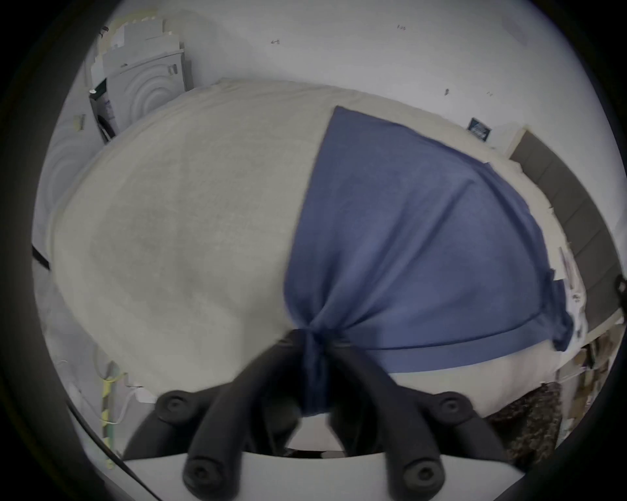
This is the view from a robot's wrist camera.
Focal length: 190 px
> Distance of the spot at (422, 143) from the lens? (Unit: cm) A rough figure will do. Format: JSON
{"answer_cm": 28}
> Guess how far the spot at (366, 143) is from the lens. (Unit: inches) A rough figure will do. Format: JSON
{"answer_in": 10}
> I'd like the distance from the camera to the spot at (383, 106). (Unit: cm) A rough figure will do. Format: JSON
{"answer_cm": 48}
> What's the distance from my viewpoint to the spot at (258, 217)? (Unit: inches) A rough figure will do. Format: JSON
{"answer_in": 6}
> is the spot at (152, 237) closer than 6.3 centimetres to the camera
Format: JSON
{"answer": false}
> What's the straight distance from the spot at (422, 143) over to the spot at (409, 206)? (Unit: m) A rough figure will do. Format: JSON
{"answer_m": 0.22}
